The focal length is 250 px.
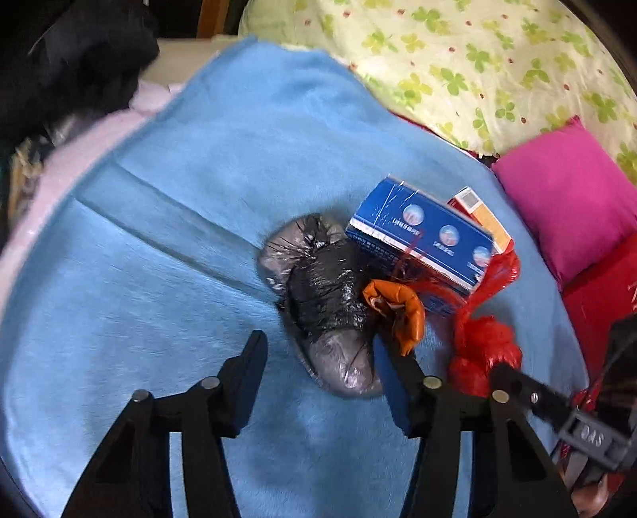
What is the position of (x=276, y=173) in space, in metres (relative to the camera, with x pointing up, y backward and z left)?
(0.094, -0.215, 0.039)

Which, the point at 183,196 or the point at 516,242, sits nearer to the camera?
the point at 183,196

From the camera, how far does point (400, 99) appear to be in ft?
1.611

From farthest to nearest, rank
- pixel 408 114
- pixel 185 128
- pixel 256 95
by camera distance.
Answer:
pixel 408 114 > pixel 256 95 > pixel 185 128

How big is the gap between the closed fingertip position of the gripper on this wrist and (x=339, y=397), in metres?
0.043

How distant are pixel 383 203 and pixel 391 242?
2.4 centimetres

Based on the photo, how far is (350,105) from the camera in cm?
34.3

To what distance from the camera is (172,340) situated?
12.0 cm

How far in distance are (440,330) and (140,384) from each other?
21.6cm

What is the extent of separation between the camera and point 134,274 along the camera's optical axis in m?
0.129

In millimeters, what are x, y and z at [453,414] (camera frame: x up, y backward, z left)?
(-42, -56, -40)

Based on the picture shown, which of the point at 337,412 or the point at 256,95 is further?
the point at 256,95

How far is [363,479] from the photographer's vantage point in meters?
0.108

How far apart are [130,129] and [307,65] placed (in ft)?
0.993

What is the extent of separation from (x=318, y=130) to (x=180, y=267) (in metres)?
0.252

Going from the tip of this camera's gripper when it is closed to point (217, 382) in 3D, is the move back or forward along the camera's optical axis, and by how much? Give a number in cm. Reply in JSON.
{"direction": "back", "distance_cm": 5.8}

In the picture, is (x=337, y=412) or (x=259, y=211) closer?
(x=337, y=412)

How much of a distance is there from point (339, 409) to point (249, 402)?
72mm

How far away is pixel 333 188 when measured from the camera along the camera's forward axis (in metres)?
0.225

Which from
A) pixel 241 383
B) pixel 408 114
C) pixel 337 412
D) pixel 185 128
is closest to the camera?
pixel 241 383

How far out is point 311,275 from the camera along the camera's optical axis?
13.0 cm

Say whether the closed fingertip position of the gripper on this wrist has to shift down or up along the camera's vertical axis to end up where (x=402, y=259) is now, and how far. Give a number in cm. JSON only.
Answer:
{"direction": "up", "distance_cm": 4.3}

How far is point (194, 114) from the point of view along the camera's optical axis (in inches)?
9.64

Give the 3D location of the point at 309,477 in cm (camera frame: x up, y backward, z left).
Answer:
(-11.5, -10.2, 0.5)

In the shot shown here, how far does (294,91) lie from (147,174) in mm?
267

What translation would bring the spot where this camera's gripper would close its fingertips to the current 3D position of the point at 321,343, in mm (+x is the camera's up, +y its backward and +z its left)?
(-1, 8, -2)

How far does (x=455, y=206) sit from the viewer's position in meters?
0.203
